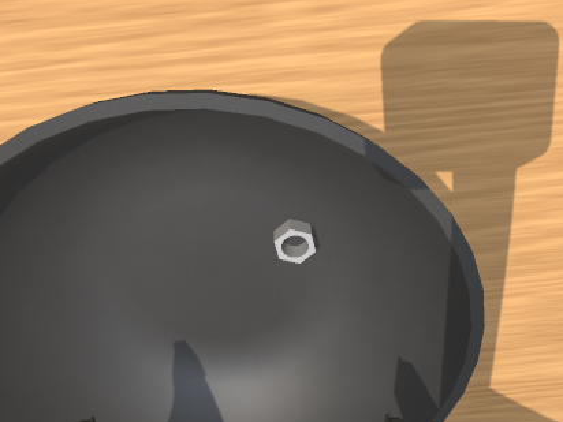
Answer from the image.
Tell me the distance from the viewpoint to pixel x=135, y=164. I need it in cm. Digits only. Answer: 15.1
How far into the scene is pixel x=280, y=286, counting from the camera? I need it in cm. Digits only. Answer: 17.4
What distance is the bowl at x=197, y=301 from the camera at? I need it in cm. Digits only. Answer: 17.7
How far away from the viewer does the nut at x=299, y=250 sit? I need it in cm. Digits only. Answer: 16.5
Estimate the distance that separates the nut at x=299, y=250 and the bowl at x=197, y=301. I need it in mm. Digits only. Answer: 34
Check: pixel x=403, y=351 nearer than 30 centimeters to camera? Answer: Yes.
